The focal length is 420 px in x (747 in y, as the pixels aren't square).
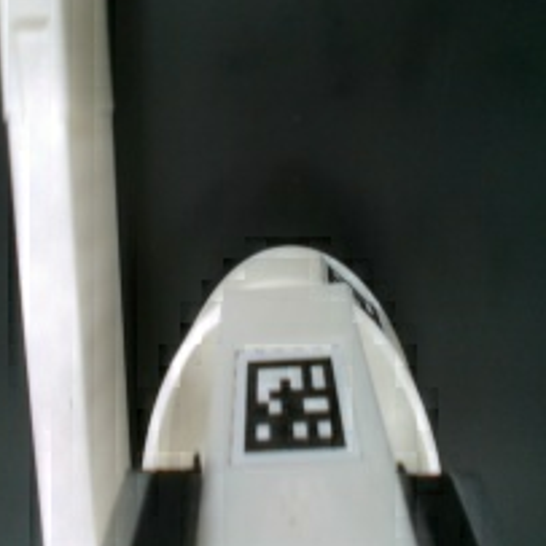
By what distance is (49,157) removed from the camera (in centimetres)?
13.2

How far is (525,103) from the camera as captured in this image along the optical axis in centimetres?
14.6

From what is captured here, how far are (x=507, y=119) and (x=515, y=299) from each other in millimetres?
37

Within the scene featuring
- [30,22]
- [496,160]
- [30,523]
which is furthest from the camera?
[30,523]

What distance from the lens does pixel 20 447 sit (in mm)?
182

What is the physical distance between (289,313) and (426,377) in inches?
3.18

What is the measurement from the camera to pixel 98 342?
15.0 cm

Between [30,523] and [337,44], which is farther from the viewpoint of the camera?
[30,523]

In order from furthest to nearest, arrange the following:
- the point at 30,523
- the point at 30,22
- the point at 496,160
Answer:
the point at 30,523 → the point at 496,160 → the point at 30,22

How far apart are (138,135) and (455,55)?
11.5cm

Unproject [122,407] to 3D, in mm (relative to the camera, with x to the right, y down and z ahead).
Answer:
(-59, 30, 167)

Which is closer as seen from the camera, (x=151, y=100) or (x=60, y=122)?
(x=60, y=122)

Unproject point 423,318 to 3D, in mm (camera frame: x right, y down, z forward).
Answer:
(56, 10, 159)

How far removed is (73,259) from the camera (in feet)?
0.449

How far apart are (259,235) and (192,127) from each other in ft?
0.110

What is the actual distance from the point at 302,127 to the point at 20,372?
5.12 inches

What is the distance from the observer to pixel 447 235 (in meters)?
0.154

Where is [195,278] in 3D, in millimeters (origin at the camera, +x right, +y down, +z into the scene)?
(-30, 1, 165)

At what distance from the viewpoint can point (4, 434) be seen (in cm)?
18.2

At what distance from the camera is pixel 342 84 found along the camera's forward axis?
15.1 centimetres

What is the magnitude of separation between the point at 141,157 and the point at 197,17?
0.119 feet

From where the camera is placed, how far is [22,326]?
0.175 meters

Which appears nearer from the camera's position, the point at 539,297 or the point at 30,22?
the point at 30,22
